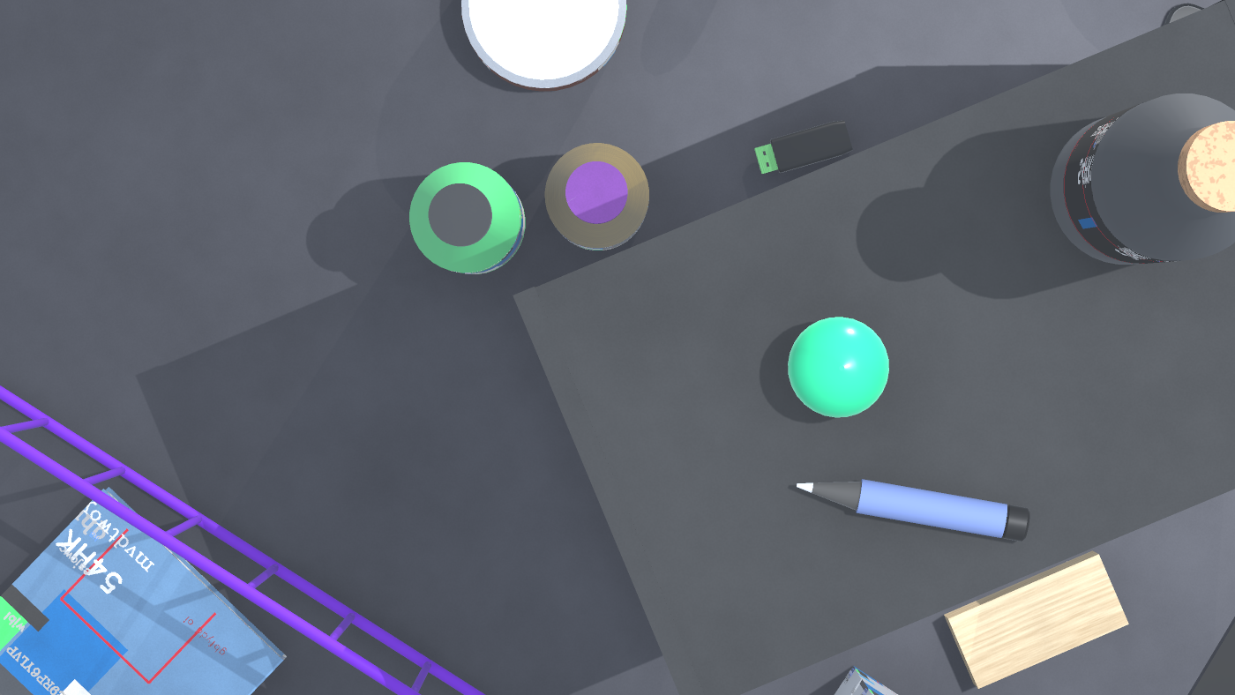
From this vantage point, how far off is the bottle at (467,219)? Use m. Digits only. 1.59
How far is it from the bottle at (467,219) over to the block at (1036,619)? Use m. Digits only. 0.38
The block at (1036,619) or pixel (1192,61), which one's closer? pixel (1192,61)
